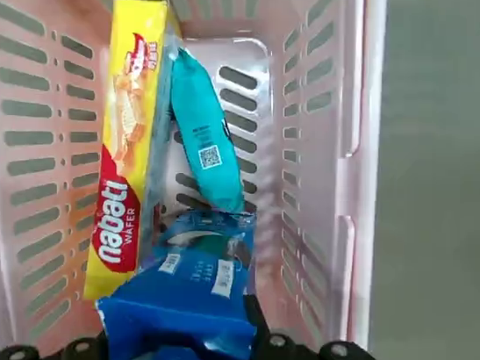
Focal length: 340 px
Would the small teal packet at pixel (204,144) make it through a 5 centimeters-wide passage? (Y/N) Y
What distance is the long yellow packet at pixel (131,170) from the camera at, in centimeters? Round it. Depth: 21 centimeters.
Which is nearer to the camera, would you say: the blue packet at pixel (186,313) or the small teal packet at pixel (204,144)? The blue packet, I think.
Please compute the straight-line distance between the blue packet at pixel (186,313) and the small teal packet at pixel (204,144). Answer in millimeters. Roughly 154 millimeters.
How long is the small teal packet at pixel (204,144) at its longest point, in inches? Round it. Best guess, 5 inches.
